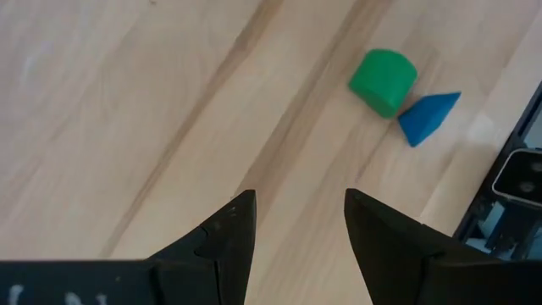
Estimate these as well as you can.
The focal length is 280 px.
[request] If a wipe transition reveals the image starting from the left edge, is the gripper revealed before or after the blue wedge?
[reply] before
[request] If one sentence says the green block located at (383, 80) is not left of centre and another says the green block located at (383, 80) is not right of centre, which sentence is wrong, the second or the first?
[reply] the second
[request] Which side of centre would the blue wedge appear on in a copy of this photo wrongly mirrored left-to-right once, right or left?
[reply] left
